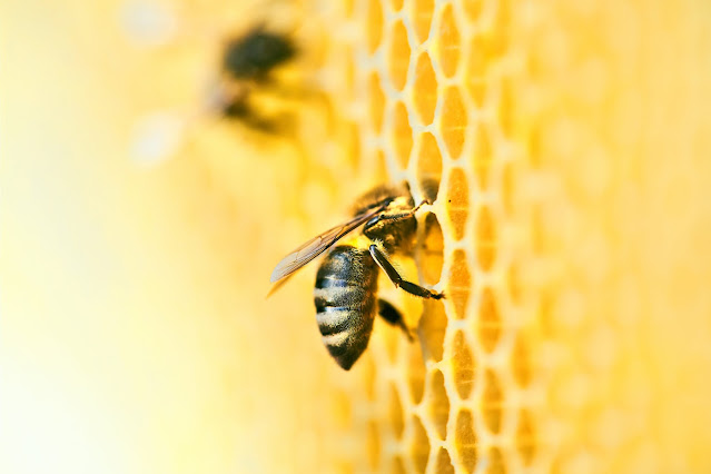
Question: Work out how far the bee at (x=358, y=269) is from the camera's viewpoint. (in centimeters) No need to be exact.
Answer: 8 centimeters.

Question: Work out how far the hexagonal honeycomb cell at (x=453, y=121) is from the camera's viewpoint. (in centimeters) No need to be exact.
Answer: 7 centimeters.

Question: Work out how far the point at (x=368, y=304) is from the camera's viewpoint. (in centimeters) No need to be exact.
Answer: 8 centimeters.

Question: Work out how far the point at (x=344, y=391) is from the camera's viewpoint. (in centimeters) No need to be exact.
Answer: 10 centimeters.

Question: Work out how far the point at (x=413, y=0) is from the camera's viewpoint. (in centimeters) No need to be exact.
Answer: 7 centimeters.

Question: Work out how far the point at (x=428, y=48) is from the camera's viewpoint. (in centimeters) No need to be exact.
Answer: 7 centimeters.

